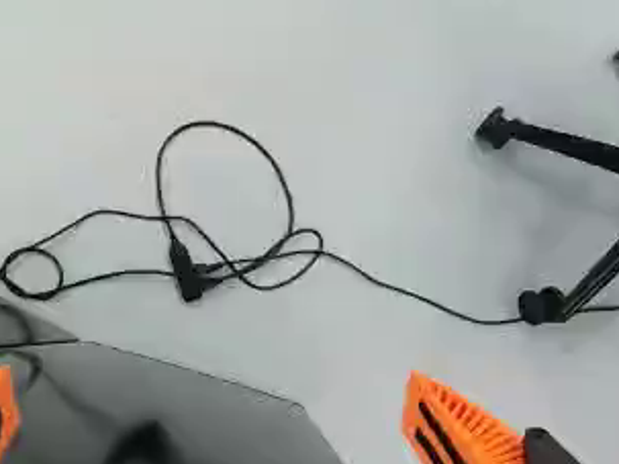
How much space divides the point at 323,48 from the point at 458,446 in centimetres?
110.3

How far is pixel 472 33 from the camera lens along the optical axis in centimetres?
120.2

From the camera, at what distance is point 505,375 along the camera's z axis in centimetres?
106.2

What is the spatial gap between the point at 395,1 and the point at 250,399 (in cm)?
92.6

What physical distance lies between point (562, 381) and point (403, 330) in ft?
1.079

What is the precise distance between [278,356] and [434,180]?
497 millimetres

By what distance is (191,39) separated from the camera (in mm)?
1110

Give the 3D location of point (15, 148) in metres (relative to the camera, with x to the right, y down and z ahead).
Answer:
(-0.652, -0.191, 1.004)

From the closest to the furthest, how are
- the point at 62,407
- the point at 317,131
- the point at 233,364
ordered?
1. the point at 62,407
2. the point at 233,364
3. the point at 317,131

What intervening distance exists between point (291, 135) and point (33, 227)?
0.597 metres

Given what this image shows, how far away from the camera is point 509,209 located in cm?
113.3

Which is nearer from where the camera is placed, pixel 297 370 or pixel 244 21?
pixel 297 370

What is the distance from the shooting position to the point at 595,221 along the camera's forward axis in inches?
45.45

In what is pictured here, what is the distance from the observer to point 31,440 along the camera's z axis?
29.1cm

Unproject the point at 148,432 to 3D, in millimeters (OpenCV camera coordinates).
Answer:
(-145, 183, 414)

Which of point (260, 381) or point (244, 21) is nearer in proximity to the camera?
point (260, 381)

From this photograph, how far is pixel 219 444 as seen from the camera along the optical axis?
0.456 metres

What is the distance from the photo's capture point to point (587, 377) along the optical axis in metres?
1.086

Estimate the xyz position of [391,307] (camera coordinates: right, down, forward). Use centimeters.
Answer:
(16.3, 16.0, 105.5)

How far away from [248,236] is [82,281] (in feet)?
1.210

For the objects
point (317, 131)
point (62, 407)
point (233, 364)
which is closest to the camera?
point (62, 407)

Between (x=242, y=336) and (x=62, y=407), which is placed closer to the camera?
(x=62, y=407)

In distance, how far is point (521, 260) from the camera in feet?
3.656
